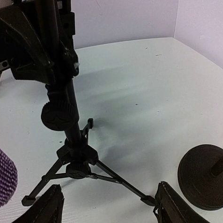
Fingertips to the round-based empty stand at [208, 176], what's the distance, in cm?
17.8 centimetres
